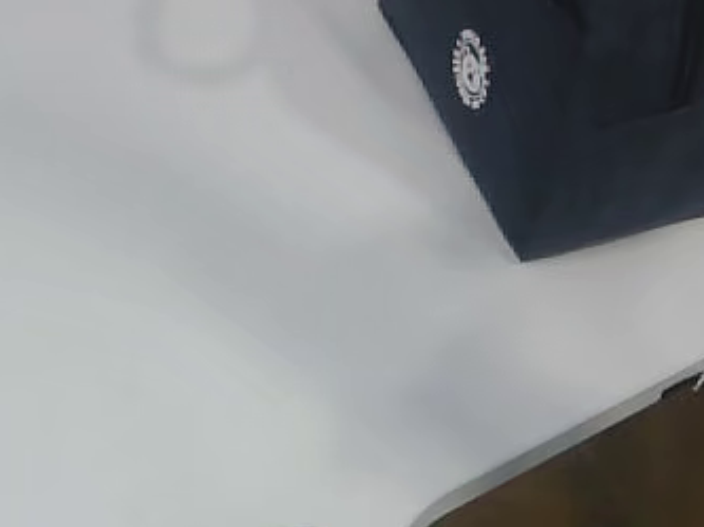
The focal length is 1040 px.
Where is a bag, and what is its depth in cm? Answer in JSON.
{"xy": [578, 9], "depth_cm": 40.6}
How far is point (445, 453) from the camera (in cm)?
43.3
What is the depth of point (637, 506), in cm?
127.6
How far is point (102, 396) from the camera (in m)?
0.447
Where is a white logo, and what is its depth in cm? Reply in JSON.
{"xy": [468, 53], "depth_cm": 50.5}
